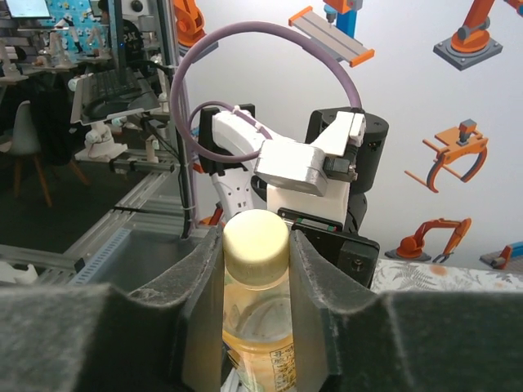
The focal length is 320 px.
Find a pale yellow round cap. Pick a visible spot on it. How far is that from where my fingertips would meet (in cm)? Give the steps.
Where the fingertips would meet: at (259, 236), depth ≈ 14.9 cm
Pale yellow round cap: at (256, 241), depth ≈ 13.1 cm
Forward = object depth - fingertip depth = 13.1 - 14.9 = -1.8 cm
Right of the fingertips ≈ -0.1 cm
Down from the fingertips ≈ 0.0 cm
Total distance = √(forward² + right² + down²) = √((-1.8)² + (-0.1)² + 0.0²) = 1.8 cm
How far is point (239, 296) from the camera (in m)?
0.139
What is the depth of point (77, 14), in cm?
326.5
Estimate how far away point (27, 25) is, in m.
3.342
